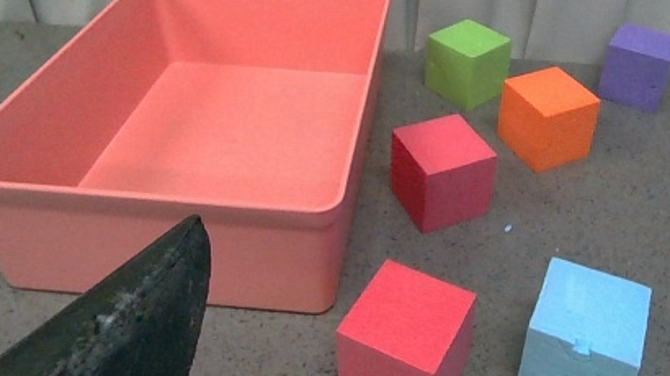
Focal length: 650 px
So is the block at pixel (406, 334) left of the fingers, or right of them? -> left
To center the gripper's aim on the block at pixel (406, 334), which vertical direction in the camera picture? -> down
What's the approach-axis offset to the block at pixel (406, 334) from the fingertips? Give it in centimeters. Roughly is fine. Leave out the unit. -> 17
